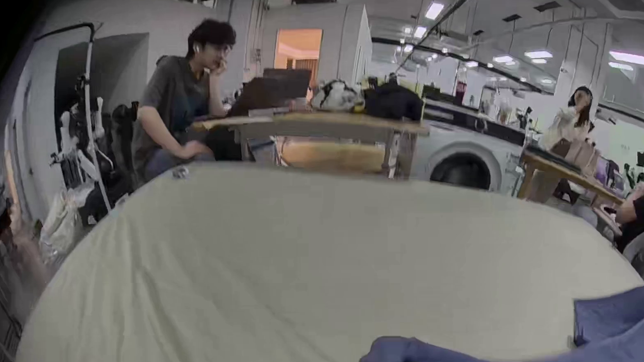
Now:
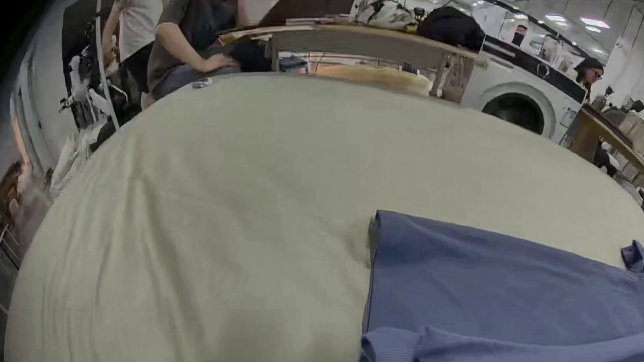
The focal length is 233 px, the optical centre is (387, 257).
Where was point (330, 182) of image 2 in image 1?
[285, 276]
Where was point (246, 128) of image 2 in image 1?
[221, 227]
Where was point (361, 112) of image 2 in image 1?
[313, 205]
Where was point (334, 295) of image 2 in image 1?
[287, 359]
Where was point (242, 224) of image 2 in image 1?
[225, 312]
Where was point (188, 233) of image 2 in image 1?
[186, 318]
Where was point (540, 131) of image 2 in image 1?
[488, 184]
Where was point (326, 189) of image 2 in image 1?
[282, 282]
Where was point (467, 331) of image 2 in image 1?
out of view
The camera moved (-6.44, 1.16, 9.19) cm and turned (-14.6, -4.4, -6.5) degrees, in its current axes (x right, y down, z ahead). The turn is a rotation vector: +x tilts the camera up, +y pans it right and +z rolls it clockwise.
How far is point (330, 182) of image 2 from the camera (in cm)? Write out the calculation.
Same point in image 1: (285, 276)
Lens distortion: too large to triangulate
Depth by eye ≈ 25.3 cm
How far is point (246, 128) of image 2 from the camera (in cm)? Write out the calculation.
Same point in image 1: (221, 227)
Lens distortion: too large to triangulate
Depth by eye ≈ 30.0 cm
